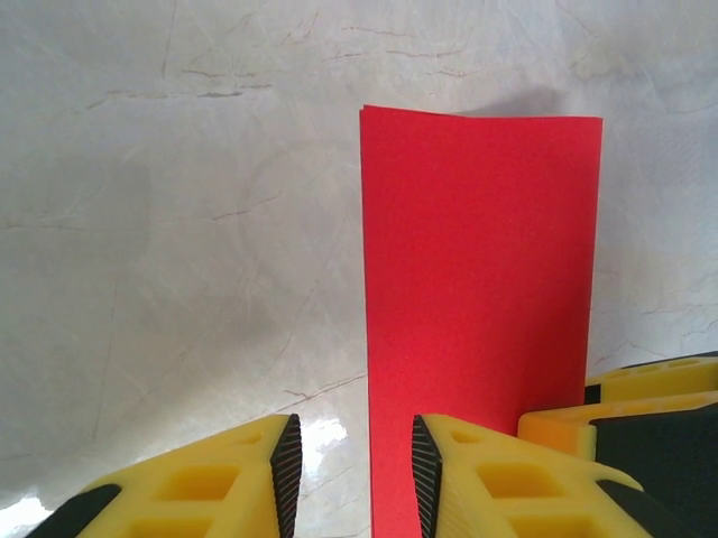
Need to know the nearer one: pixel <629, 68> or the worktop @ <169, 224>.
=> The worktop @ <169, 224>
